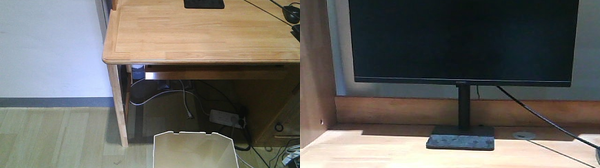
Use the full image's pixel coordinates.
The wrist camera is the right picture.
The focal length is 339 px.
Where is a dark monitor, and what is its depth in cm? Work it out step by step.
Pixel: (462, 29)
Edge pixels: (353, 57), (573, 57)
Size in pixels = 573 - 353 = 220 px
Physical size: about 52.9 cm
Distance from the camera = focal length * physical size / size in pixels = 339 * 52.9 / 220 = 81.5 cm
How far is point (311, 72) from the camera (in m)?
0.87
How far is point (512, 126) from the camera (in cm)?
103.1
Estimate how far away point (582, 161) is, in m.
0.80
